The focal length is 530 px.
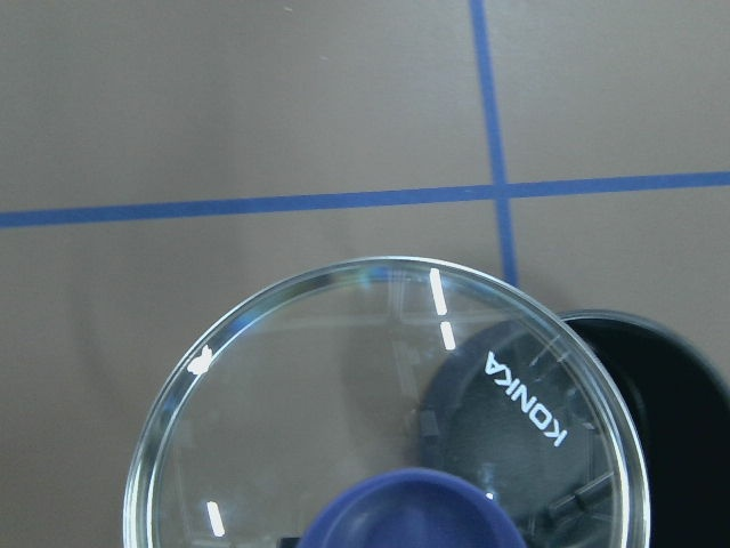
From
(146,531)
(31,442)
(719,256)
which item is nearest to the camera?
(146,531)

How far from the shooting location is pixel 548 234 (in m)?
0.372

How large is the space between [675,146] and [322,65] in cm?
26.0

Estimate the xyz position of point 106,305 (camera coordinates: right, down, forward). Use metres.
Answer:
(-0.170, 0.019, 0.349)

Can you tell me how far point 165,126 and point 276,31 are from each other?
0.101m

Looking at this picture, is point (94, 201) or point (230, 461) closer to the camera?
point (230, 461)

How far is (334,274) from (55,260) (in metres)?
0.229

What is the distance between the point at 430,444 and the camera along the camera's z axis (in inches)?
8.97

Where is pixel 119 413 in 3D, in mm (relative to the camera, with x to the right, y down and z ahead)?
(-160, 90, 345)

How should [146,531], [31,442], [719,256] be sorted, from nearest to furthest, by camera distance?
[146,531], [31,442], [719,256]

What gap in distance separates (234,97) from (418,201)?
0.474ft

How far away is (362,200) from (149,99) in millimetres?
159

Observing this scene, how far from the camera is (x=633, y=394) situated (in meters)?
0.355

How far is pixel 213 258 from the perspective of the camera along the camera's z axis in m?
0.355

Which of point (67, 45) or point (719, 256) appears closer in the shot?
point (67, 45)

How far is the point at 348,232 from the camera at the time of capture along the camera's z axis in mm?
363

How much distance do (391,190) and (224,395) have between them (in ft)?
0.653

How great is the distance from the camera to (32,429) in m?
0.341

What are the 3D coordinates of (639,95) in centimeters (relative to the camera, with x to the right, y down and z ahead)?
(19.9, -13.1, 38.3)

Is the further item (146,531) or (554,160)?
(554,160)

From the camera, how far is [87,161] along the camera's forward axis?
1.158 ft

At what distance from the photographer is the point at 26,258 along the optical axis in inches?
13.64

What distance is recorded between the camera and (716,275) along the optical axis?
0.379 metres
